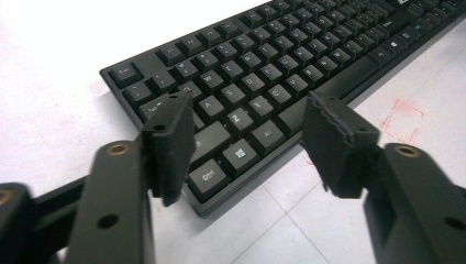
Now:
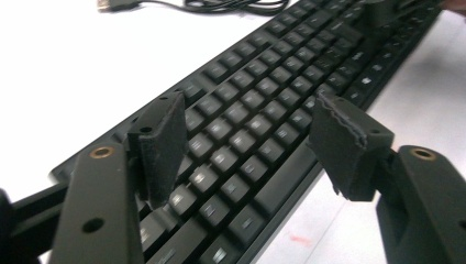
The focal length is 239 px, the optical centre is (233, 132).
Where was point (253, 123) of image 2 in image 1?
[282, 60]
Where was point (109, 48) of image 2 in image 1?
out of view
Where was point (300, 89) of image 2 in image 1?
[328, 41]
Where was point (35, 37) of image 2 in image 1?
out of view
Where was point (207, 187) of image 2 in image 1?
[235, 100]
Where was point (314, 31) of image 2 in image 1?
[348, 0]
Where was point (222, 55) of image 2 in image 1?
[259, 7]
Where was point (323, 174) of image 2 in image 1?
hidden
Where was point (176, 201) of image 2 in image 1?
[206, 106]
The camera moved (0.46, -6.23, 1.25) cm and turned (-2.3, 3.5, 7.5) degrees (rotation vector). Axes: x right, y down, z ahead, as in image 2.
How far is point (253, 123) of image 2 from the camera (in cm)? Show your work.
In image 1: (282, 60)
Lens distortion: small
Corrected for the turn = (282, 60) rotated by (2.3, -3.5, -7.5) degrees = (257, 45)
Shift in y = 45 - 123 = -78 px
Pixels from centre = 45 - 132 = -87 px
Depth = (focal length * move down - pixels from centre * move ahead) / shift = (239 * (-6.23) - (-87) * 1.25) / (-78) = (-1488.97 - (-108.75)) / (-78) = -1380.22 / (-78) = 17.7 cm
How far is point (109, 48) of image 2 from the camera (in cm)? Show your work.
In image 1: out of view, so can't triangulate
Depth by eye ≈ 23.0 cm
